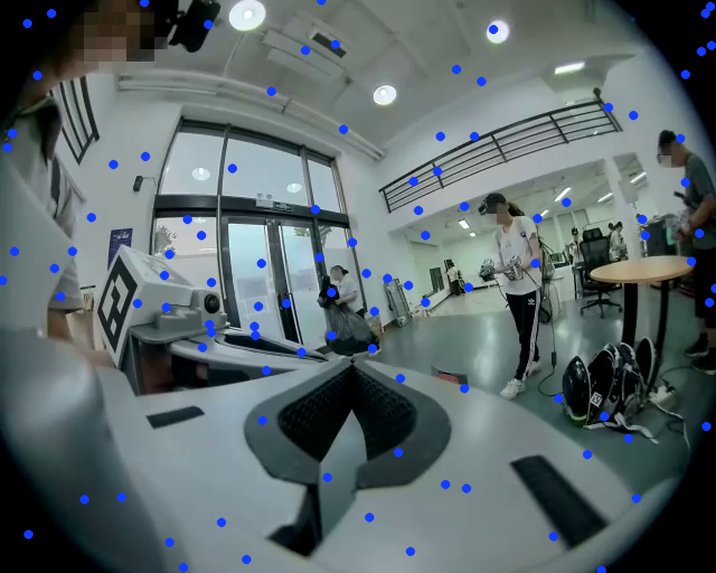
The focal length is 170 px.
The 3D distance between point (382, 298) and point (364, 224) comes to 1.77 m.
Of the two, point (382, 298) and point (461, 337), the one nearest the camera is point (461, 337).
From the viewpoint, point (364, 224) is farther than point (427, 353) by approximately 1.69 m.
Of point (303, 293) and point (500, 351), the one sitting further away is point (303, 293).
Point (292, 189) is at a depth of 3.00 m.
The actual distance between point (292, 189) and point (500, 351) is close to 4.21 m.
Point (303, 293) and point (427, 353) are 2.19 m apart.
